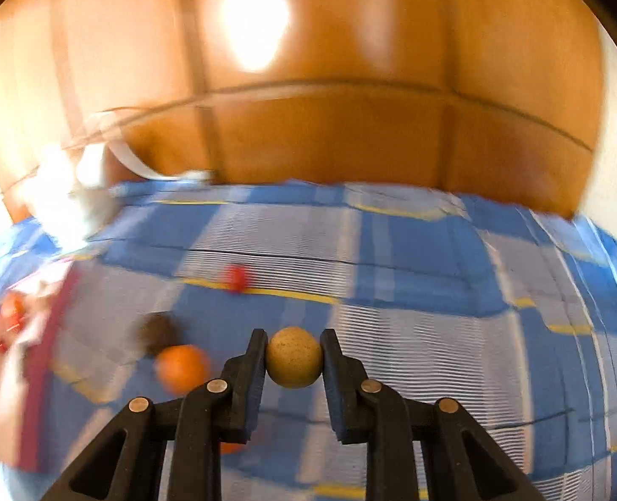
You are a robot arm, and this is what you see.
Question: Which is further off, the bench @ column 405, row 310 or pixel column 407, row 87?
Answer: I'd go with pixel column 407, row 87.

